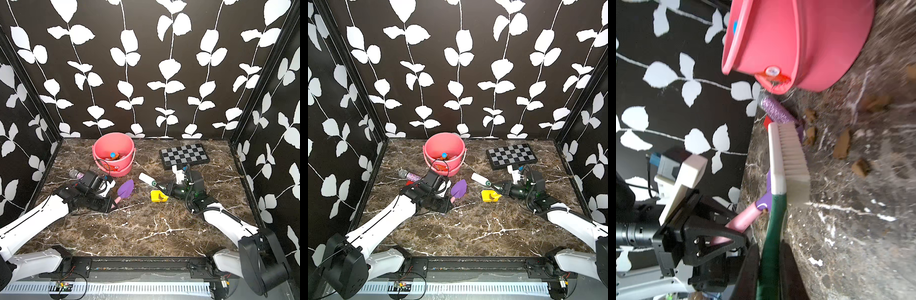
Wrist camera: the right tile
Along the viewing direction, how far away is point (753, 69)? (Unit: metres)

The range from the camera to point (753, 69) is 0.254 metres.

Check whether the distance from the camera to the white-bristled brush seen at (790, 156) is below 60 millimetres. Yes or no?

No

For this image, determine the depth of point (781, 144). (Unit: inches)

Relative to the camera, point (781, 144) sits at a depth of 5.6 inches.

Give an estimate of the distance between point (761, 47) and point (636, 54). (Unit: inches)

Point (636, 54) lies at a distance from point (761, 47) of about 23.2 inches.

